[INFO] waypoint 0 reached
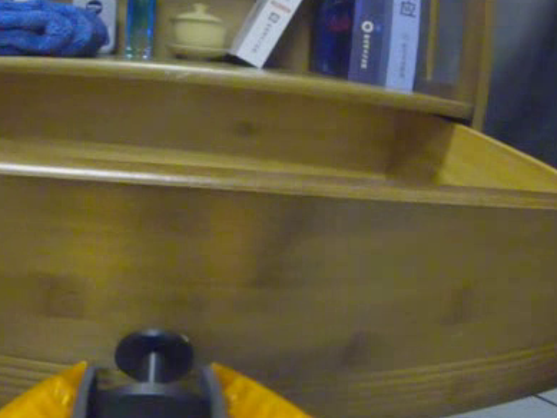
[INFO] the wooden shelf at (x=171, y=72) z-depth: 0.338 m.
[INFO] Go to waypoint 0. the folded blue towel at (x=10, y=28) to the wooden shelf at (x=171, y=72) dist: 0.173 m.
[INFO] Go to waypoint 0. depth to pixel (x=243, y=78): 0.352 m.
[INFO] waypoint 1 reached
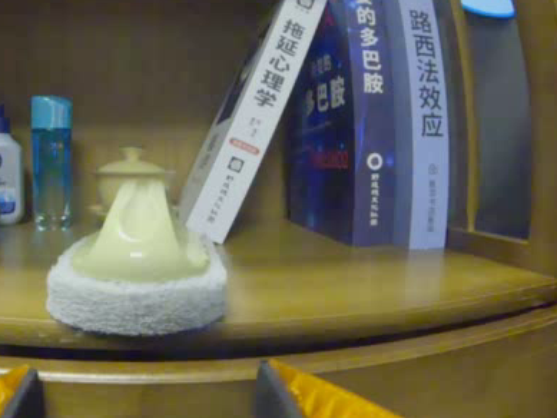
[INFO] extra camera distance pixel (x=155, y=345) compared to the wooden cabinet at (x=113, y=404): 0.035 m.
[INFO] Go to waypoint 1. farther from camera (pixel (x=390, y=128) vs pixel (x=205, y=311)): Pixel (x=390, y=128).
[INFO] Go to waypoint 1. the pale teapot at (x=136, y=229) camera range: 0.181 m.
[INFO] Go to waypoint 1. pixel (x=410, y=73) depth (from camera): 0.333 m.
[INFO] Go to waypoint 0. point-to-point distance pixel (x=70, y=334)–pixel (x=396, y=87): 0.469 m.
